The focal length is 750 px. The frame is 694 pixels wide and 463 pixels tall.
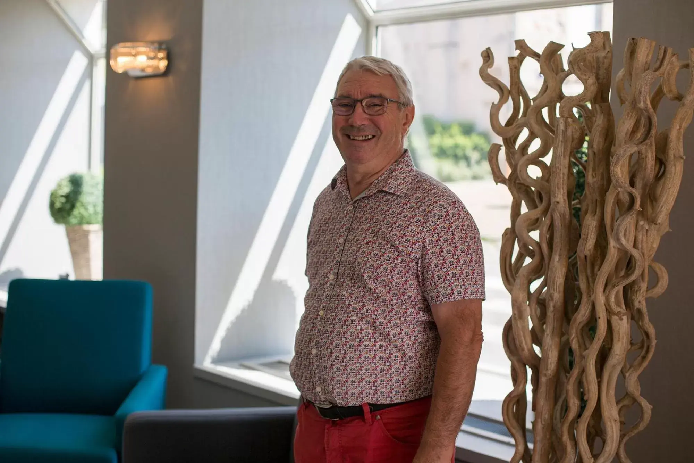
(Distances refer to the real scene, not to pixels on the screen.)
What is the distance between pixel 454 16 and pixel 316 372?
7.01 feet

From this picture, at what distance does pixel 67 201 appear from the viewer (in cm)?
488

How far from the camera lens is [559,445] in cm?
183

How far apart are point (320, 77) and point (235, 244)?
36.8 inches

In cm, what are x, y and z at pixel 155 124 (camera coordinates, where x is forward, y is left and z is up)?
(356, 91, 50)

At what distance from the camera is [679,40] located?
6.34 ft

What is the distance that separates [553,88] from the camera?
5.93 feet

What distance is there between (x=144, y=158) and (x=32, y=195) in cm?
255

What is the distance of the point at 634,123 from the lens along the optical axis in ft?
5.35

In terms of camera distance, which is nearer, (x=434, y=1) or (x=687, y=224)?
(x=687, y=224)

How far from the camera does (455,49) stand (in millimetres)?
3361

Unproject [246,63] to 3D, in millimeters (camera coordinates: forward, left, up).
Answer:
(3484, 465, 779)

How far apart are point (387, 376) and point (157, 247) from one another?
7.01 feet

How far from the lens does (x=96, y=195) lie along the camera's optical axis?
4992 mm

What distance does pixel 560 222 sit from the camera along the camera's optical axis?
1753 mm

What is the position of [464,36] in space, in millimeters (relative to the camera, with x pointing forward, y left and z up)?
(3326, -520, 858)

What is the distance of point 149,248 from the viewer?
11.8 feet

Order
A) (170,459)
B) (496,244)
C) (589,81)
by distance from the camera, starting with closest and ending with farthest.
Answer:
(589,81) < (170,459) < (496,244)

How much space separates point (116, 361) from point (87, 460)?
0.59 meters

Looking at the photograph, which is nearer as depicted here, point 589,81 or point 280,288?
point 589,81

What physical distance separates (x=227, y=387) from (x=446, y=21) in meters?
1.90

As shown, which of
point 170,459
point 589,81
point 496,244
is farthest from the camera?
point 496,244

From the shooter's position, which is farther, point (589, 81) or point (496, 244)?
point (496, 244)
